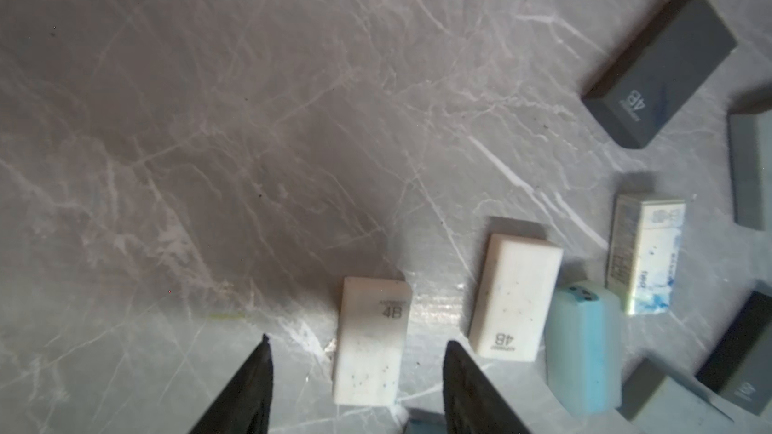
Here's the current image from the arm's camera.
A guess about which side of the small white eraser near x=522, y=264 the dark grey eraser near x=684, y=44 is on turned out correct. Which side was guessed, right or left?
right
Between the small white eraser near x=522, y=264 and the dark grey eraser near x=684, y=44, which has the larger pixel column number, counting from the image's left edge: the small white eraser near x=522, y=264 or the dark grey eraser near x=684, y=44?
the dark grey eraser
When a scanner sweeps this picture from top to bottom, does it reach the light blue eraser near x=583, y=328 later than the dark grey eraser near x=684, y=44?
yes
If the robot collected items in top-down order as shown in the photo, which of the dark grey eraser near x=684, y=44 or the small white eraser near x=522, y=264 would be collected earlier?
the dark grey eraser
